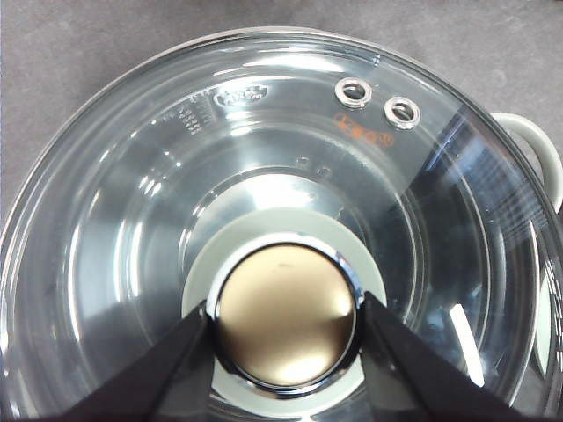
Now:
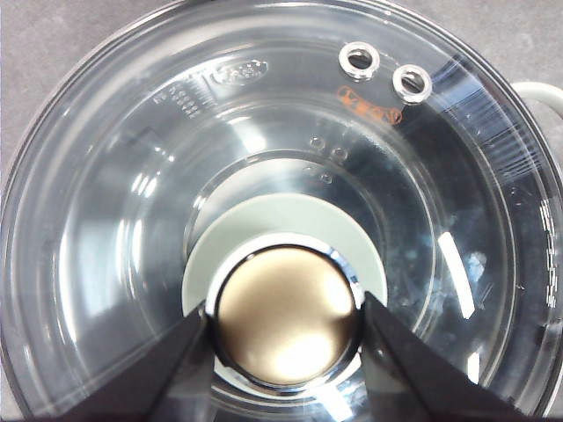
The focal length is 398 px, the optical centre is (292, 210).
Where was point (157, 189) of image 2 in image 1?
[161, 191]
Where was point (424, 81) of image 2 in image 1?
[413, 111]
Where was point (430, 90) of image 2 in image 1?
[419, 119]
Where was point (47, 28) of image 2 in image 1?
[53, 32]
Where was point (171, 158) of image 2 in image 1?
[177, 163]
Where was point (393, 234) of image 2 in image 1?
[376, 245]
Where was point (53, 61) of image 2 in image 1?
[56, 64]
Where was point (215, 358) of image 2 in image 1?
moved
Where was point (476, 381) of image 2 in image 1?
hidden
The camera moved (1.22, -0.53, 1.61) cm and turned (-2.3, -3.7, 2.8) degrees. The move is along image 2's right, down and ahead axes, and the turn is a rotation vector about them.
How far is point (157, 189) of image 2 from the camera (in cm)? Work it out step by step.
In image 1: (161, 191)
Lens distortion: small
Corrected for the turn = (161, 191) rotated by (2.3, 3.7, -2.8) degrees = (188, 181)
Parallax in x = 188 - 157 = 31 px
Pixels from centre = 188 - 292 = -104 px
Depth = (focal length · move right - pixels from centre · move ahead) / parallax = (398 · 1.22 - (-104) · 1.61) / 31 = (485.56 - (-167.44)) / 31 = 653 / 31 = 21.1 cm
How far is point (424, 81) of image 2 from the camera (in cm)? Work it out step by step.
In image 1: (413, 111)
Lens distortion: small
Corrected for the turn = (413, 111) rotated by (2.3, 3.7, -2.8) degrees = (438, 85)
Parallax in x = 438 - 424 = 14 px
Pixels from centre = 438 - 292 = 146 px
Depth = (focal length · move right - pixels from centre · move ahead) / parallax = (398 · 1.22 - 146 · 1.61) / 14 = (485.56 - 235.06) / 14 = 250.5 / 14 = 17.9 cm
